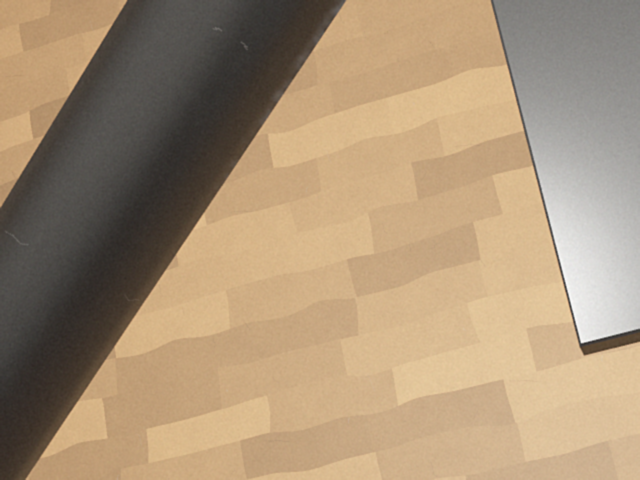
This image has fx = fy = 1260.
- How far off is the surface at [254, 149] from whoever took this picture? [metres] Return JSON.
- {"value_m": 1.72}
- How far off is the surface at [470, 414] from whoever took this picture? [metres] Return JSON.
- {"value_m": 1.52}
- How far off is the surface at [193, 330] from whoever took this picture? [metres] Return JSON.
- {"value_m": 1.67}
- How far off is the surface at [232, 45] from whoever took this picture? [metres] Return JSON.
- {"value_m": 0.29}
- How far off is the surface at [415, 221] from whoever took this picture? [metres] Return JSON.
- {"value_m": 1.62}
- How far off is the surface at [50, 12] from whoever took this picture? [metres] Return JSON.
- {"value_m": 1.91}
- Tell me the distance from the viewpoint to the surface at [266, 300]. [metres] Return JSON.
- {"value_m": 1.65}
